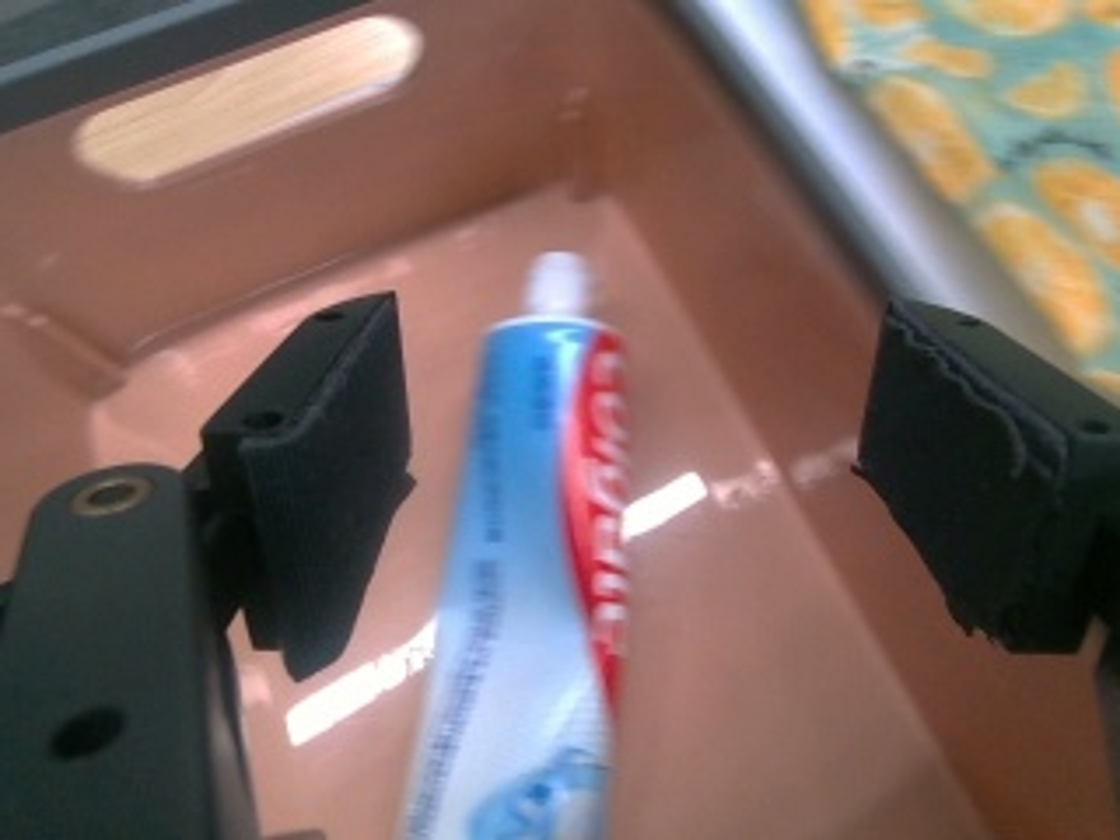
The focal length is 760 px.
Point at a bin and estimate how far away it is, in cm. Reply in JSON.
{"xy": [75, 292], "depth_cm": 20.8}
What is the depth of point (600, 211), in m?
0.243
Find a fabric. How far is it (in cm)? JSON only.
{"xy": [1111, 124], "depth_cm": 24.9}
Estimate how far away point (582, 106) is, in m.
0.216
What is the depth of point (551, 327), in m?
0.185
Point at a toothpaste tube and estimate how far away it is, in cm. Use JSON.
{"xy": [523, 684], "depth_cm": 16.3}
